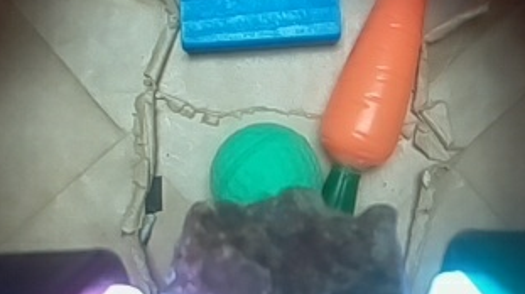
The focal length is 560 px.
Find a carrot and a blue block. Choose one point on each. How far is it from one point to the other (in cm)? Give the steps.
Carrot: at (378, 73), depth ≈ 19.9 cm
Blue block: at (257, 7), depth ≈ 21.4 cm
Gap across the image ≈ 5.0 cm
Depth gap = 21.4 - 19.9 = 1.5 cm
Total distance = √(gap across the image² + depth gap²) = √(5.0² + 1.5²) = 5.2 cm
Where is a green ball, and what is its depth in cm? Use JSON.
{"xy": [260, 168], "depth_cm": 19.6}
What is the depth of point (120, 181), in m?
0.218
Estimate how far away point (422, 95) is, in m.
0.221
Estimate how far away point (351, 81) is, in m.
0.200
